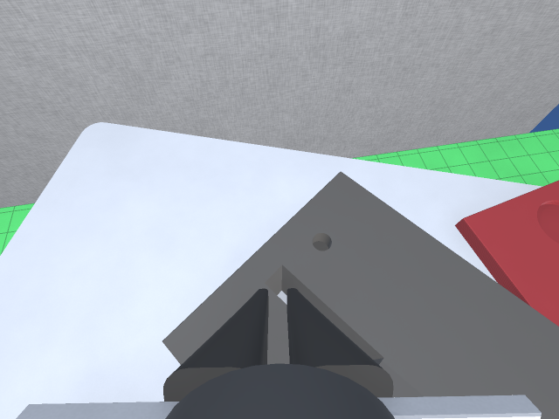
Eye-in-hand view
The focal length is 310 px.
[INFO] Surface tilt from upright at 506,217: 90 degrees
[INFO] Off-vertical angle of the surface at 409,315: 90 degrees
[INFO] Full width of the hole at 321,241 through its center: 12 mm
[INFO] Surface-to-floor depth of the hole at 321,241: 13 mm
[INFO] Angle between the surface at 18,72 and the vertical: 0 degrees
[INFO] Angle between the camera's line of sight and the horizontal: 61 degrees
